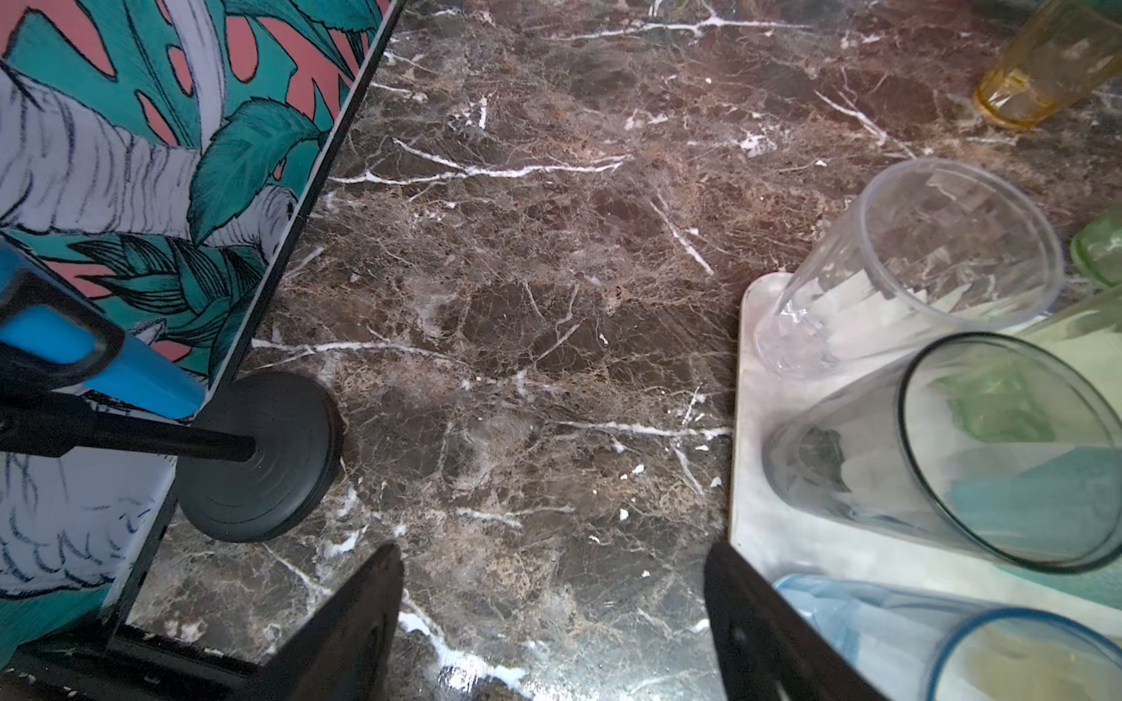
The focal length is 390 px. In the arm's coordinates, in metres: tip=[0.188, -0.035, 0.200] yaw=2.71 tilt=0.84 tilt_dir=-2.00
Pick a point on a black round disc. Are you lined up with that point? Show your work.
Black round disc: pixel (243, 502)
Going straight down, the gripper lands at: (552, 525)
Error right in the image ≈ -0.211 m
Error up in the image ≈ 0.014 m
Image right, in the arm's axes = (cos(yaw), sin(yaw)) = (cos(2.71), sin(2.71)) = (-0.908, 0.418)
Image up, in the arm's axes = (-sin(yaw), cos(yaw)) = (-0.418, -0.908)
Move = error right × image right + error up × image up = -0.211 × (-0.908, 0.418) + 0.014 × (-0.418, -0.908) = (0.186, -0.101) m
New position = tip + move = (0.188, -0.035) + (0.186, -0.101) = (0.374, -0.136) m
Length of the move = √(0.186² + (-0.101)²) = 0.212 m
Lined up (within 0.02 m)? 0.212 ≥ 0.02, so no
